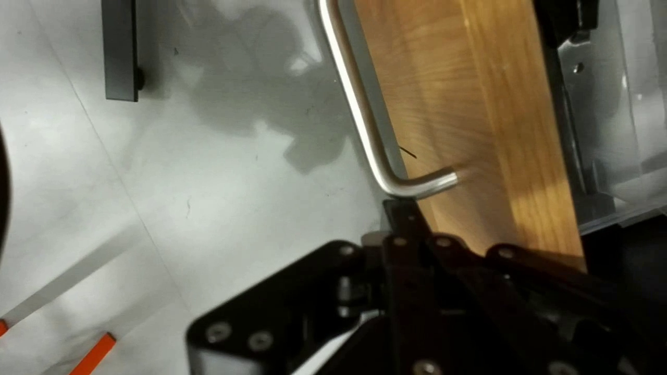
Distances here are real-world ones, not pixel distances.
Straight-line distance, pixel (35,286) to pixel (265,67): 0.811 metres.
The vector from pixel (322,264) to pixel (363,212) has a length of 0.862 metres.
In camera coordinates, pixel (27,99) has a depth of 0.872 metres.
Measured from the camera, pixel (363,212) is 0.972 metres away.
